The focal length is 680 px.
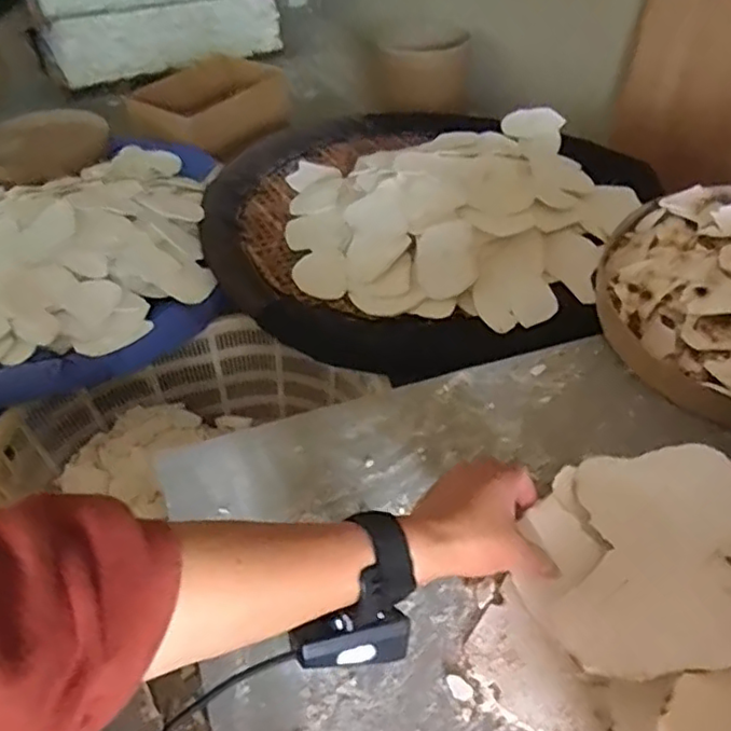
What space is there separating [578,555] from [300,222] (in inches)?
38.51

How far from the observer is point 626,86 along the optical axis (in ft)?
5.213

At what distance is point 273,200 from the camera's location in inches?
54.96

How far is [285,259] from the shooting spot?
1.244 metres

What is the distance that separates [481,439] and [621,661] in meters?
0.228

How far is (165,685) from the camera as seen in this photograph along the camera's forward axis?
984mm

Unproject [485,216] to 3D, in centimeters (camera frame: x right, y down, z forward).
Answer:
(20.6, -25.6, 116.3)

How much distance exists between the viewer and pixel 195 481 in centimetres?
56.5

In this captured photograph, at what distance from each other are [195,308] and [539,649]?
892 millimetres

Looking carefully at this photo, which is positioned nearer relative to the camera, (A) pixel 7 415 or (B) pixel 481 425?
(B) pixel 481 425

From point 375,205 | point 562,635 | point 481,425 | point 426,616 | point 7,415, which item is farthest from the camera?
point 375,205

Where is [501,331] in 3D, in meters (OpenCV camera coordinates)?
(0.222, -0.055, 1.103)

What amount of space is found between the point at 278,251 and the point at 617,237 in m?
0.693

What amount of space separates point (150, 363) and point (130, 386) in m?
0.054

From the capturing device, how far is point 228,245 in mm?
1274

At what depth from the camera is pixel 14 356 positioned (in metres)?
1.124

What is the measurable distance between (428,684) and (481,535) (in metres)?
0.113

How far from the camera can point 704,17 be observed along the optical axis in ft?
4.505

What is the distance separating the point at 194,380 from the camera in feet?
3.950

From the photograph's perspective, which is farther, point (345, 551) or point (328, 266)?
point (328, 266)

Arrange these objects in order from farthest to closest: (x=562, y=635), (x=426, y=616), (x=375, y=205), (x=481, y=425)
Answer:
(x=375, y=205)
(x=481, y=425)
(x=426, y=616)
(x=562, y=635)

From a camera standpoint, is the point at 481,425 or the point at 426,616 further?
the point at 481,425

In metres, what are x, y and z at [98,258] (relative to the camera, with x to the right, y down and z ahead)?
(-0.448, -0.180, 1.141)
